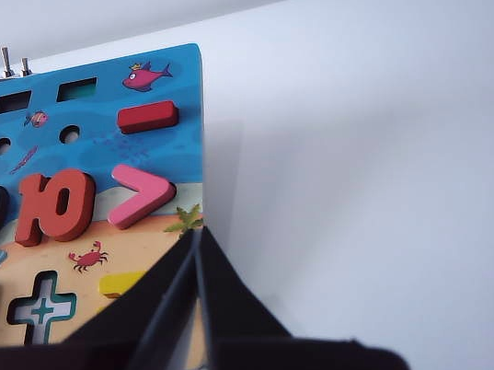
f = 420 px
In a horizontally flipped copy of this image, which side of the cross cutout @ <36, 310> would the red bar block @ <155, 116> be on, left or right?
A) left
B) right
A
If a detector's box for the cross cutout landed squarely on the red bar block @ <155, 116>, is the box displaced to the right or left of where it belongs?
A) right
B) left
A
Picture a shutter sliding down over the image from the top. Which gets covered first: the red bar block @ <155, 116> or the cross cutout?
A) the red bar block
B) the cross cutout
A
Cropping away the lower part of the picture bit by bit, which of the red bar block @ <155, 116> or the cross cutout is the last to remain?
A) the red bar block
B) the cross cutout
A
